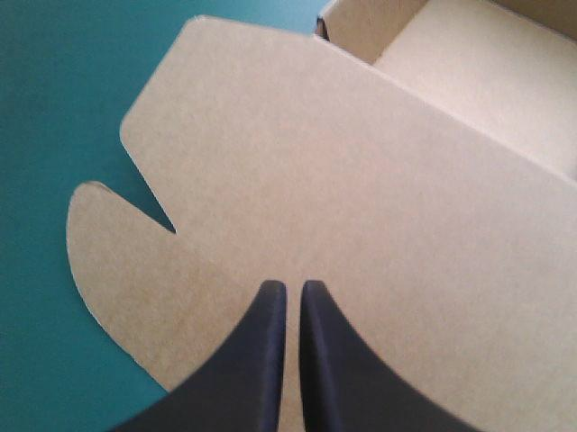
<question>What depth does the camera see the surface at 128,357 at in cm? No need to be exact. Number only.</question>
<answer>34</answer>
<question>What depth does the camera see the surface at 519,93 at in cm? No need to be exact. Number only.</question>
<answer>39</answer>
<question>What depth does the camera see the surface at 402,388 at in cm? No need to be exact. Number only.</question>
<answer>7</answer>
